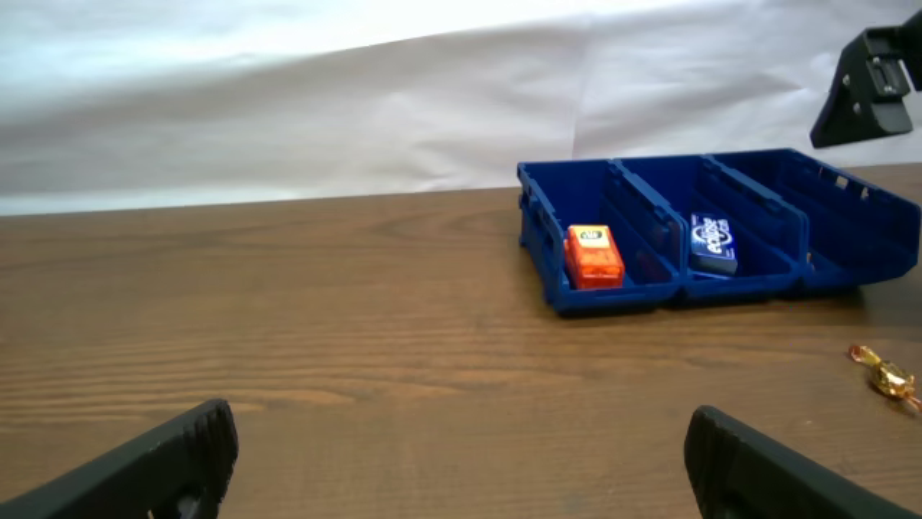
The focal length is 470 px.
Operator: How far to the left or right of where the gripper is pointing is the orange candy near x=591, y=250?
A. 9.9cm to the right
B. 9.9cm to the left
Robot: A
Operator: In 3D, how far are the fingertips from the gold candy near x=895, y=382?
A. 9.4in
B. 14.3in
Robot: B
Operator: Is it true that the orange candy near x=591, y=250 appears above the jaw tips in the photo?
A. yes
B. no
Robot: A
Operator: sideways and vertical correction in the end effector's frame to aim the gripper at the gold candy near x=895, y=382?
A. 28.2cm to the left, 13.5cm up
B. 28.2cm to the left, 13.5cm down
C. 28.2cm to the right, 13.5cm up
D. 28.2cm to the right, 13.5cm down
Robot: D
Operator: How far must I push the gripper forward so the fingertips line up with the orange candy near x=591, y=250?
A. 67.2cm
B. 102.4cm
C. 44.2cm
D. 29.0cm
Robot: D
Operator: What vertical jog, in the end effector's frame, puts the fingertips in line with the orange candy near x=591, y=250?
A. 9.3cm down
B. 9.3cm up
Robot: A
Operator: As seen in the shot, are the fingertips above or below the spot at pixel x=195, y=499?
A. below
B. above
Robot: B
